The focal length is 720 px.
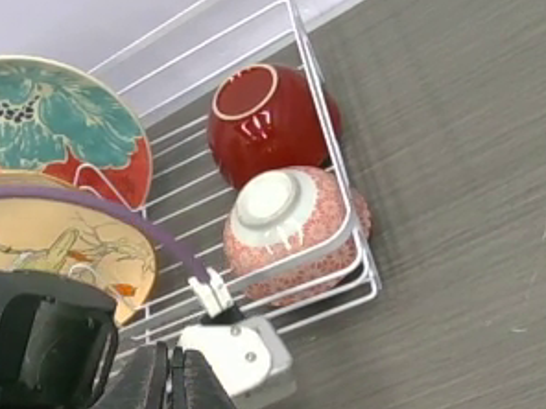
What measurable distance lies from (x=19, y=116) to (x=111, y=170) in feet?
0.31

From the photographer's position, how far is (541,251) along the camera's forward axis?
49.6 centimetres

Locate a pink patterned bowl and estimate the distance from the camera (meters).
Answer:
[296, 225], 0.512 meters

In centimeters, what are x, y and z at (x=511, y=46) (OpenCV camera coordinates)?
(18.4, -12.1, 60.8)

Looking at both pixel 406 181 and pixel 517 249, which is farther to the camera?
pixel 406 181

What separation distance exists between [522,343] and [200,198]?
317 millimetres

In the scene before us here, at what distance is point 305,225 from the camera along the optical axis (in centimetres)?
51.2

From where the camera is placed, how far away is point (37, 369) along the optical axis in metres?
0.33

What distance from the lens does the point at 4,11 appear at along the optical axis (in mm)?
702

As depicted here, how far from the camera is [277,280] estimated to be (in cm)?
52.0

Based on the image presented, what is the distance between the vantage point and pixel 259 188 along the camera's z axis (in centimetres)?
53.5

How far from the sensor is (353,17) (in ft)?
2.37

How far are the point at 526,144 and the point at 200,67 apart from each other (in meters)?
0.35

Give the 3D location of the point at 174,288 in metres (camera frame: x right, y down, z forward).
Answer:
(-0.086, 0.073, 0.618)

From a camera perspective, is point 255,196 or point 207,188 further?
point 207,188

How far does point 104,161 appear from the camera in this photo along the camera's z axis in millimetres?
659

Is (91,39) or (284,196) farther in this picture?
(91,39)

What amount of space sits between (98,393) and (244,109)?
30.3cm
